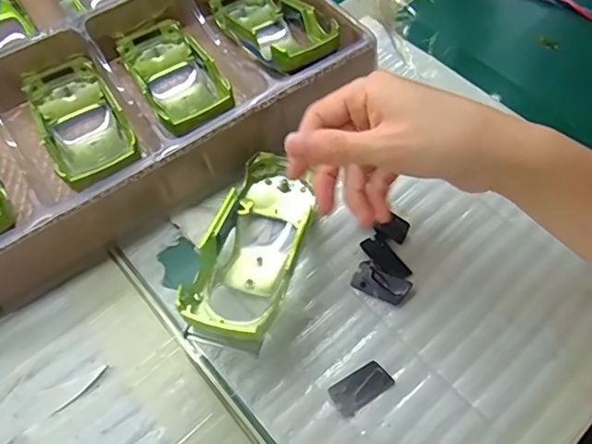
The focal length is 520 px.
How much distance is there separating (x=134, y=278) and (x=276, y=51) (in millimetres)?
176

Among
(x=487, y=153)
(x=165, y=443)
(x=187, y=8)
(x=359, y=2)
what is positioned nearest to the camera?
(x=487, y=153)

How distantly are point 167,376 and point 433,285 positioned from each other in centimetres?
16.6

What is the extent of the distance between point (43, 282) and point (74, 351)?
1.87 inches

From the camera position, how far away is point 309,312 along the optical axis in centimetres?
31.2

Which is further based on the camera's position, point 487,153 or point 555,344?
point 555,344

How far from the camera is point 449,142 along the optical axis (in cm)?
24.7

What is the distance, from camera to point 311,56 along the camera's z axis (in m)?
0.352

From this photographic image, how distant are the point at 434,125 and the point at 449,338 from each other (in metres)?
0.129

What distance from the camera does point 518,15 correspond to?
44.0 centimetres

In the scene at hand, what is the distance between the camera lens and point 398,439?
272mm

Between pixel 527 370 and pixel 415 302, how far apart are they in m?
0.071

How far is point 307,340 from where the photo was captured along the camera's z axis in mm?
304

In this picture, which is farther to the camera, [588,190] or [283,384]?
[283,384]

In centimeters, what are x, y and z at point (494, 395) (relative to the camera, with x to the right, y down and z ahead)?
(11.0, 9.6, 28.4)

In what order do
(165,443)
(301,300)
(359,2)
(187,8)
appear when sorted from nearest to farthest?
(165,443)
(301,300)
(187,8)
(359,2)

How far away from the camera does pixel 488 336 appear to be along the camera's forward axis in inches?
11.83

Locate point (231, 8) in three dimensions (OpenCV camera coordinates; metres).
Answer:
(-0.054, -0.179, 0.431)

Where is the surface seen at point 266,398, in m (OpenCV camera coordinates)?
(-0.016, 0.098, 0.290)

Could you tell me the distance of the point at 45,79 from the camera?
0.392 m

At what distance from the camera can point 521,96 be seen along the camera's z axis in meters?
0.399

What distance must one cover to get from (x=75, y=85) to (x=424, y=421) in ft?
1.114

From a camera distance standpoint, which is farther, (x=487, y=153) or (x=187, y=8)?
(x=187, y=8)
